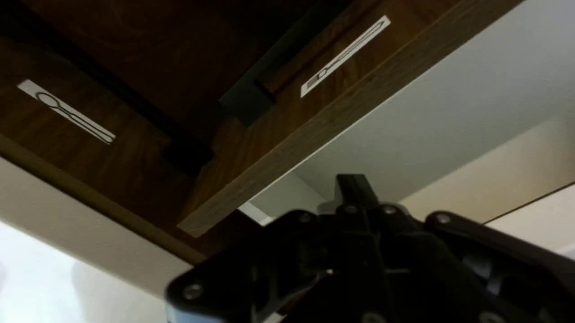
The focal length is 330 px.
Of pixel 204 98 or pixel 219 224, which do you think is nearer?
pixel 219 224

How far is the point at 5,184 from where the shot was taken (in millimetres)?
213

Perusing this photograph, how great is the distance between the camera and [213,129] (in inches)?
16.37

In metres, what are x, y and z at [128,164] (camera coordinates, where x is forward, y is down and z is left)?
(0.294, 0.001, 0.144)

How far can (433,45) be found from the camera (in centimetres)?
16.1

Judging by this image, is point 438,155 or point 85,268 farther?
point 438,155

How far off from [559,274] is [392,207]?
5.4 centimetres

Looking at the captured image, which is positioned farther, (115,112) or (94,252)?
(115,112)

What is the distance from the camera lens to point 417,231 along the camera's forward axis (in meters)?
0.11

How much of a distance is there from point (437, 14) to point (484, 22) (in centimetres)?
2.1

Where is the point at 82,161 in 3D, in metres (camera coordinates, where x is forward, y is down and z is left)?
(0.263, -0.001, 0.165)

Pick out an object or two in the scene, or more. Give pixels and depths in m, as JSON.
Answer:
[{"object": "spoon label", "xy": [68, 111], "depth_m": 0.268}]

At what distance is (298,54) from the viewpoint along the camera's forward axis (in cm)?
29.4

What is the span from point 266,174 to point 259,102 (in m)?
0.07

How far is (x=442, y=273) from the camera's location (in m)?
0.09

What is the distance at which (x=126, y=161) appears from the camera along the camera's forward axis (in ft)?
0.97

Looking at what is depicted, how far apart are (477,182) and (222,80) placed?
37.2cm

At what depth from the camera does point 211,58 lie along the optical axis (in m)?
0.53
